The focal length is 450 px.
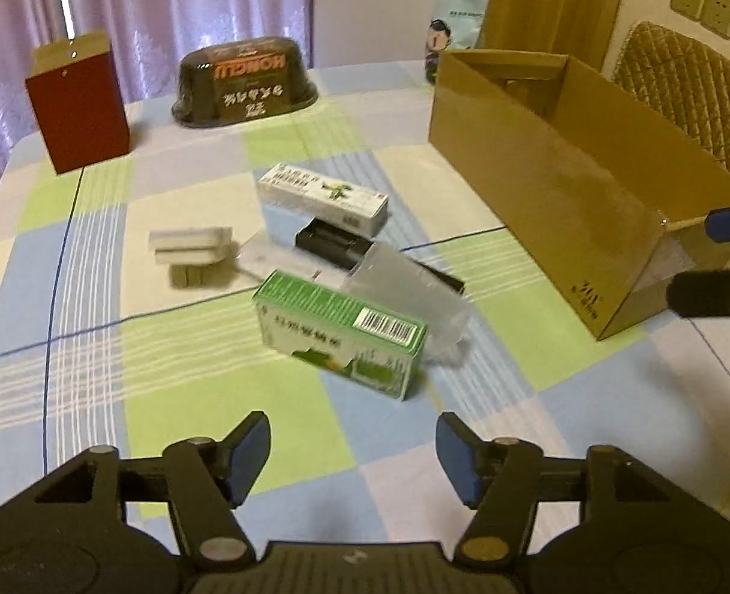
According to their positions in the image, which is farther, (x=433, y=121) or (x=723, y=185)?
(x=433, y=121)

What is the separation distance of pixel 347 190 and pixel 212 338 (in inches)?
7.52

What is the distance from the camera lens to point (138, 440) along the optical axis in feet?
0.885

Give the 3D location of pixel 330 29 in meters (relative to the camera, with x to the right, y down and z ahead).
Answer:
(-0.102, -0.835, 1.219)

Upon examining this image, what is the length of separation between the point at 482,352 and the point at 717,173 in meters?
0.336

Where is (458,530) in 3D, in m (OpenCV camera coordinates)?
(0.059, 0.144, 0.247)

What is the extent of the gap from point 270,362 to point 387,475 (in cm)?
11.9

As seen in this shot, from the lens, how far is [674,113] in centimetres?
71.7

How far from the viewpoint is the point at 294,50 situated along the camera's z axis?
543 mm

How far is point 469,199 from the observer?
18.51 inches

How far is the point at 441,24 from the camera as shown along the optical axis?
587 millimetres

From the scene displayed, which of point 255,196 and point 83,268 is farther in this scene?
point 255,196

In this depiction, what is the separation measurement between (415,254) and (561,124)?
1.177ft

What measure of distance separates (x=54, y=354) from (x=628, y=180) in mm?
653

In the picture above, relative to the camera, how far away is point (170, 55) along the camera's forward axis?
1.254 meters

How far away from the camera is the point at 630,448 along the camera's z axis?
0.285 metres

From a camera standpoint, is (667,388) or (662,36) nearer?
(667,388)

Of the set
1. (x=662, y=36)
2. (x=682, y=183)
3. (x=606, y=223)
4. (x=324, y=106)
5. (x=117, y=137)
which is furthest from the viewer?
(x=662, y=36)

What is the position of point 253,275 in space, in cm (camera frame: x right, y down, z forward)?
(-9.6, -1.9, 37.7)

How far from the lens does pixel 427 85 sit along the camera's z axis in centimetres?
67.1

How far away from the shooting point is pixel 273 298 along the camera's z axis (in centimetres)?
29.3

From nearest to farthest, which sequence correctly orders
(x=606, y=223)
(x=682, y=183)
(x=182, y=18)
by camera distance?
(x=606, y=223) < (x=682, y=183) < (x=182, y=18)

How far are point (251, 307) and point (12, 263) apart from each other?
11.19 inches
